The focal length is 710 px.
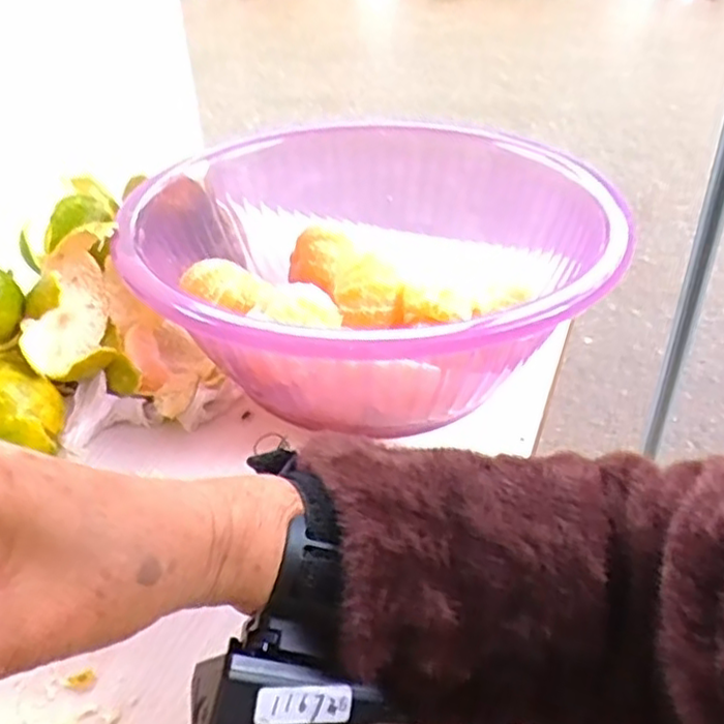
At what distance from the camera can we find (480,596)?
0.274 metres

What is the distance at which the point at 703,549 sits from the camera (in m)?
0.278

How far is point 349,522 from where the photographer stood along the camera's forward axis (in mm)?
261

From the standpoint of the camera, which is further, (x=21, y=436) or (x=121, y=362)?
(x=121, y=362)

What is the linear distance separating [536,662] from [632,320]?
1.741m

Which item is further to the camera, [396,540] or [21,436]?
[21,436]

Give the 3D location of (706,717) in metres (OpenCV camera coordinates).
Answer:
(0.132, 0.135, 0.272)

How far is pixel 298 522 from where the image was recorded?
0.267 metres

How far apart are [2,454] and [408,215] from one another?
45.2 cm

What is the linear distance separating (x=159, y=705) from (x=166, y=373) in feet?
0.722

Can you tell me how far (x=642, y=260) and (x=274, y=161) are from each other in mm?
1919

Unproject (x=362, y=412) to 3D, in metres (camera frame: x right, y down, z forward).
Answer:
(0.000, 0.029, 0.412)

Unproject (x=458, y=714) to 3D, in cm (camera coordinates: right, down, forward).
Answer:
(3.9, 14.3, 29.0)

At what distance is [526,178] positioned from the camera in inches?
20.29

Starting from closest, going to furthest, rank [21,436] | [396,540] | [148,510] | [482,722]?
[148,510] < [396,540] < [482,722] < [21,436]

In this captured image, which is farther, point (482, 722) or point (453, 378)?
point (453, 378)

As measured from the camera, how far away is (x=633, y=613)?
0.294m

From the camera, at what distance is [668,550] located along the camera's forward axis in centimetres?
28.9

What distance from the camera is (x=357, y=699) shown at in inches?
10.86

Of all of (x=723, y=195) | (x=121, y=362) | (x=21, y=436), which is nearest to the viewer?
(x=21, y=436)

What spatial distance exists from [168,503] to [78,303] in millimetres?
261

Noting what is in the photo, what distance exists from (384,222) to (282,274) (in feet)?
0.374

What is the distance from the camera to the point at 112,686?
31.8 cm
